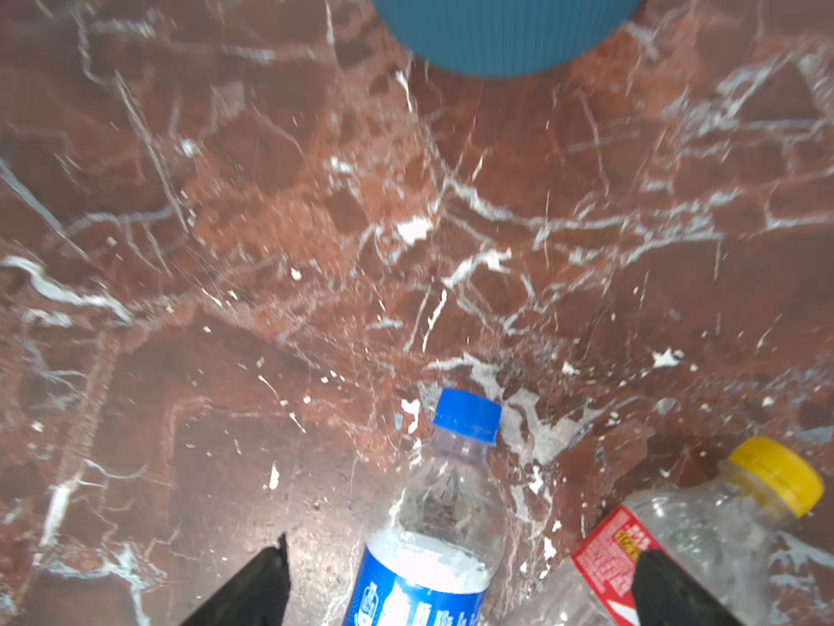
- If someone pokes the right side of the bottle near <430, 563> from the camera's perspective, does it slide closer or farther with respect to the yellow cap near <761, 455>?
- farther
- Answer true or false: in the wrist camera view, the gripper is to the left of the yellow cap near <761, 455>.
- true
- Which of the bottle near <430, 563> or the yellow cap near <761, 455> would a wiper moving upward from the image's bottom border reach sooner?
- the bottle
